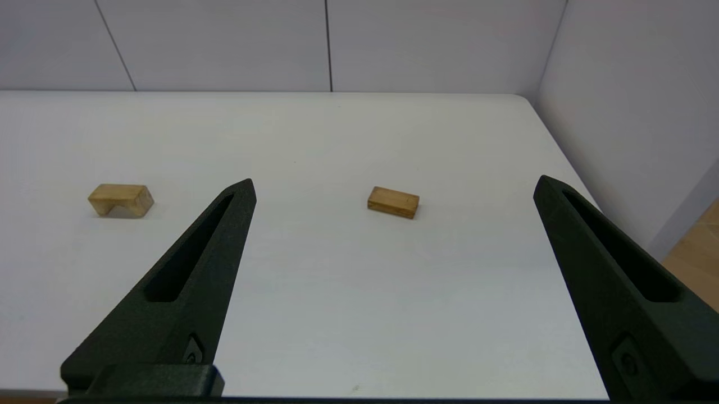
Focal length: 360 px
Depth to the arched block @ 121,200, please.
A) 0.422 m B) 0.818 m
A)
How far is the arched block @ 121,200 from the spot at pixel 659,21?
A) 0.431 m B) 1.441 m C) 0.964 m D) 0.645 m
D)
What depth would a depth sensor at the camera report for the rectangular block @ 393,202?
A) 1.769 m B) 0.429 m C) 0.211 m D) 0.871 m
B)
